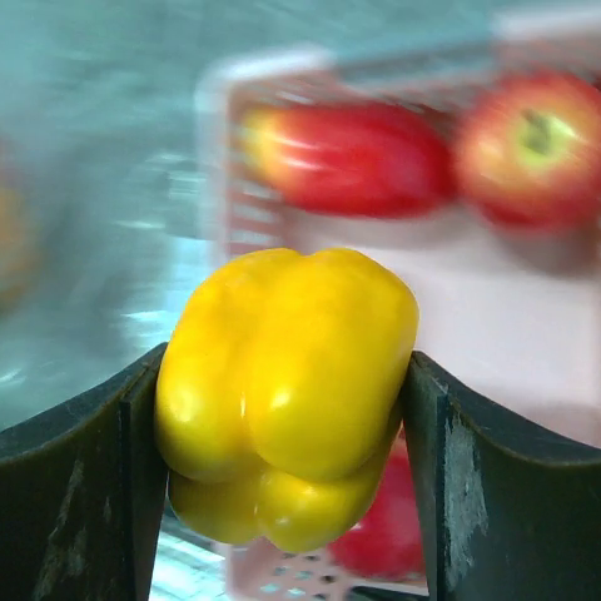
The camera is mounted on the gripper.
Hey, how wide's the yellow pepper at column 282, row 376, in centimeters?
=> 6.1 cm
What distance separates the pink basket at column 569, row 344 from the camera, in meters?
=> 0.282 m
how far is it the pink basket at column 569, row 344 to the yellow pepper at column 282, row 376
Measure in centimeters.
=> 23.4 cm
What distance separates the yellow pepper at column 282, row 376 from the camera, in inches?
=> 4.1 in
